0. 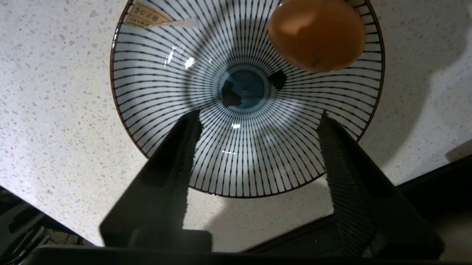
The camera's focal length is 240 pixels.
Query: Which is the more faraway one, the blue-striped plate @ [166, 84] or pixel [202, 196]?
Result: pixel [202, 196]
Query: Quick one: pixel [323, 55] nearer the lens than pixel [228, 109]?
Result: yes
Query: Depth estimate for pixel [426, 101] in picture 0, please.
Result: approx. 20 cm
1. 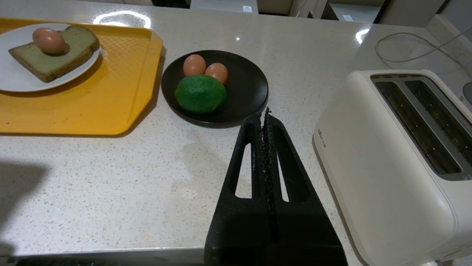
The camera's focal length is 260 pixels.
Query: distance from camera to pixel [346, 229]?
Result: approx. 36 cm
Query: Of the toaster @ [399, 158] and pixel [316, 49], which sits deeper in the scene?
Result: pixel [316, 49]
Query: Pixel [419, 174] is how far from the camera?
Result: approx. 24 cm
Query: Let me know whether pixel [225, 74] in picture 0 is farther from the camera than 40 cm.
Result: no
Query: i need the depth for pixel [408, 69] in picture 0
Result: approx. 18 cm
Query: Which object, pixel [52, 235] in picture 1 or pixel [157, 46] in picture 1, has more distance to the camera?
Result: pixel [157, 46] in picture 1
